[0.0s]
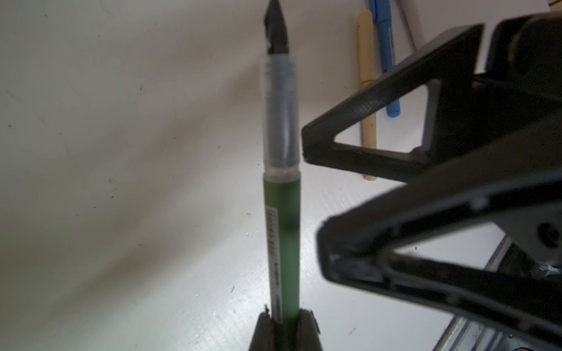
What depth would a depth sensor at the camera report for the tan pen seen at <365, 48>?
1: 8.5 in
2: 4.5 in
1: 8.5 in
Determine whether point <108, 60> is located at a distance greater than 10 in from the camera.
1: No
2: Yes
1: No
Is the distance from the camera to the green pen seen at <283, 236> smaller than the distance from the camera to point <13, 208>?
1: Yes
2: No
1: Yes
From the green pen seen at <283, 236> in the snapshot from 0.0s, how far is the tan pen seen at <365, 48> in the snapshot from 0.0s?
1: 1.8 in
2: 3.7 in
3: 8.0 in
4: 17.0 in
3: 8.0 in
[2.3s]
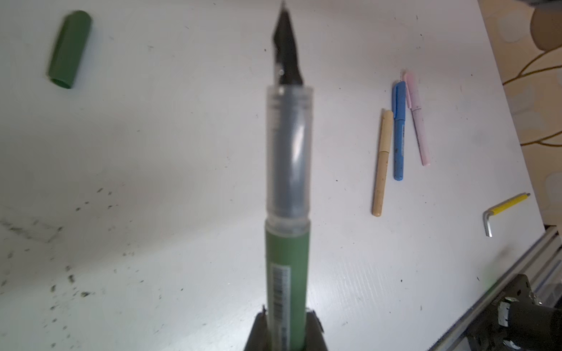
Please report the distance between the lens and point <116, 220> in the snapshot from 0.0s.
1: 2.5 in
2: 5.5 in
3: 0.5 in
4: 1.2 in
2: 5.5 in
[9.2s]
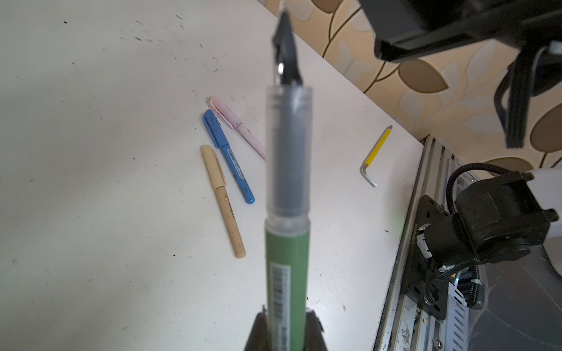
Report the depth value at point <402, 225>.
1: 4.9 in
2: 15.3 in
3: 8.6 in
2: 15.3 in
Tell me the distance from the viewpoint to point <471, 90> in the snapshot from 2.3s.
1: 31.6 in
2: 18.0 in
2: 18.0 in
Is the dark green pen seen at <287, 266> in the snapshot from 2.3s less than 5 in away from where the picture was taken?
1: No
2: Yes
2: Yes
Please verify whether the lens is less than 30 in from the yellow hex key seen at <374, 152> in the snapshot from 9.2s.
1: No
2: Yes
2: Yes
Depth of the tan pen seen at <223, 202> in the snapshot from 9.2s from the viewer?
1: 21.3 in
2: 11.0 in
2: 11.0 in
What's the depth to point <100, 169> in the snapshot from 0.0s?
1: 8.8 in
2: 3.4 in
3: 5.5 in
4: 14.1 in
3: 5.5 in
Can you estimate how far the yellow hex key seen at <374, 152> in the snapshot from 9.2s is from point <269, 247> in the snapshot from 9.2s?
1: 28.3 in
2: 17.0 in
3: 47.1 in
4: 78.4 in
2: 17.0 in
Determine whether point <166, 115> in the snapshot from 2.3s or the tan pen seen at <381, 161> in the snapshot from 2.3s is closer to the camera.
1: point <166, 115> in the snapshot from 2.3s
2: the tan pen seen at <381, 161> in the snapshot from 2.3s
1: point <166, 115> in the snapshot from 2.3s
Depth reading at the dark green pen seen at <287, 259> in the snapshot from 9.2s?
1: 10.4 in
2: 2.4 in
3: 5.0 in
2: 2.4 in
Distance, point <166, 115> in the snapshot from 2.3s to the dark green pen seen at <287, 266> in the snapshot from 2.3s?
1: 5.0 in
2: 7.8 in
2: 7.8 in
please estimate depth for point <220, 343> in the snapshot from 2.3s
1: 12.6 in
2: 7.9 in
2: 7.9 in
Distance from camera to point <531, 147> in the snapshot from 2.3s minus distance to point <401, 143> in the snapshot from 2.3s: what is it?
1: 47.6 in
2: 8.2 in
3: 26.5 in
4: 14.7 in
2: 8.2 in
